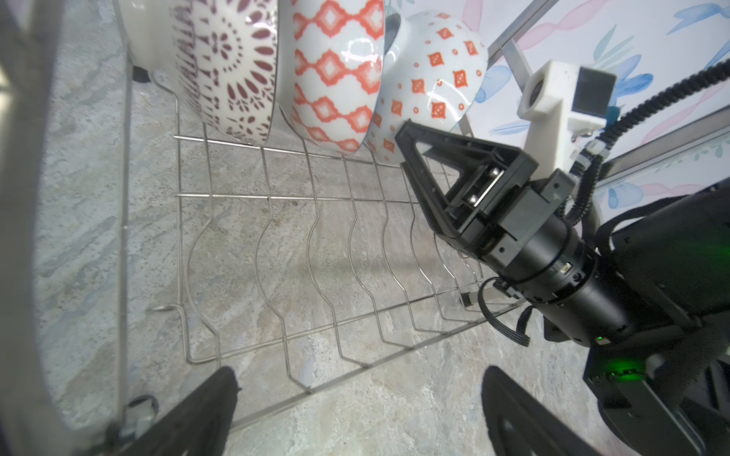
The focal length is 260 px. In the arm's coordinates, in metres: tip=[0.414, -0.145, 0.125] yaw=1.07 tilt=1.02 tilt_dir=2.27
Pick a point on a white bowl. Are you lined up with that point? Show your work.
White bowl: pixel (434, 60)
Where the gripper would land, going straight down: (275, 376)
Offset right in the image ≈ 0.043 m
Offset up in the image ≈ 0.169 m
Image right, in the arm's axes = (cos(yaw), sin(yaw)) = (cos(1.07), sin(1.07)) = (0.480, 0.877)
Image up, in the arm's axes = (-sin(yaw), cos(yaw)) = (-0.877, 0.480)
Move = offset right * image right + offset up * image up = 0.043 * (0.480, 0.877) + 0.169 * (-0.877, 0.480) = (-0.128, 0.119) m
New position = tip + move = (0.414, -0.145) + (-0.128, 0.119) = (0.286, -0.026) m
Length of the move = sqrt((-0.128)^2 + 0.119^2) = 0.175 m
Lined up (within 0.02 m)? 0.175 >= 0.02, so no
